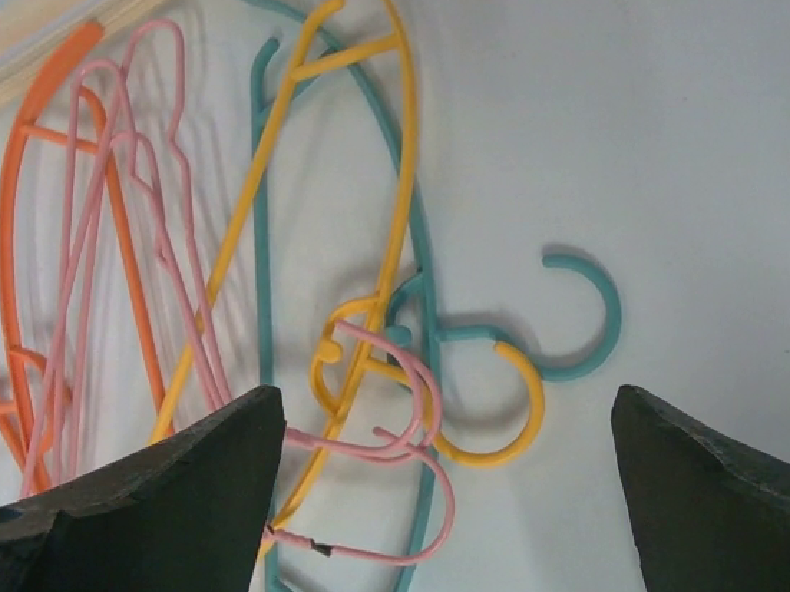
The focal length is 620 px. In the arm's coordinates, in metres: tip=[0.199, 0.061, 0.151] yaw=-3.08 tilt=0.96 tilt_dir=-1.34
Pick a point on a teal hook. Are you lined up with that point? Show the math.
Teal hook: at (614, 311)
Where the gripper would land, going straight down: (522, 376)
Gap right in the picture ≈ 0.041 m
Gap up in the picture ≈ 0.030 m
Picture right, in the arm's axes = (cos(yaw), sin(yaw)) = (cos(-3.08), sin(-3.08)) = (-0.998, -0.062)
Picture up, in the arm's axes = (-sin(yaw), cos(yaw)) = (0.062, -0.998)
Move = gap right × picture right + gap up × picture up = 0.041 × (-0.998, -0.062) + 0.030 × (0.062, -0.998) = (-0.039, -0.032) m
New position = tip + move = (0.199, 0.061) + (-0.039, -0.032) = (0.160, 0.029) m
Length of the move = √((-0.039)² + (-0.032)²) = 0.050 m
Lined up (within 0.02 m)? 0.050 ≥ 0.02, so no
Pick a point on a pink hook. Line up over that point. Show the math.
Pink hook: at (420, 416)
Where the gripper would land, going straight down: (522, 376)
Gap right in the picture ≈ -0.047 m
Gap up in the picture ≈ -0.018 m
Picture right, in the arm's axes = (cos(yaw), sin(yaw)) = (cos(-3.08), sin(-3.08)) = (-0.998, -0.062)
Picture up, in the arm's axes = (-sin(yaw), cos(yaw)) = (0.062, -0.998)
Move = gap right × picture right + gap up × picture up = -0.047 × (-0.998, -0.062) + (-0.018) × (0.062, -0.998) = (0.046, 0.021) m
New position = tip + move = (0.199, 0.061) + (0.046, 0.021) = (0.245, 0.082) m
Length of the move = √(0.046² + 0.021²) = 0.051 m
Lined up before the move (within 0.02 m)? 0.051 ≥ 0.02, so no
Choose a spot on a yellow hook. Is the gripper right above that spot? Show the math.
Yellow hook: at (539, 407)
Where the gripper would land, going straight down: (522, 376)
Gap right in the picture ≈ 0.008 m
Gap up in the picture ≈ -0.014 m
Picture right, in the arm's axes = (cos(yaw), sin(yaw)) = (cos(-3.08), sin(-3.08)) = (-0.998, -0.062)
Picture up, in the arm's axes = (-sin(yaw), cos(yaw)) = (0.062, -0.998)
Move = gap right × picture right + gap up × picture up = 0.008 × (-0.998, -0.062) + (-0.014) × (0.062, -0.998) = (-0.009, 0.013) m
New position = tip + move = (0.199, 0.061) + (-0.009, 0.013) = (0.190, 0.074) m
Length of the move = √((-0.009)² + 0.013²) = 0.016 m
Lined up (within 0.02 m)? 0.016 < 0.02, so yes
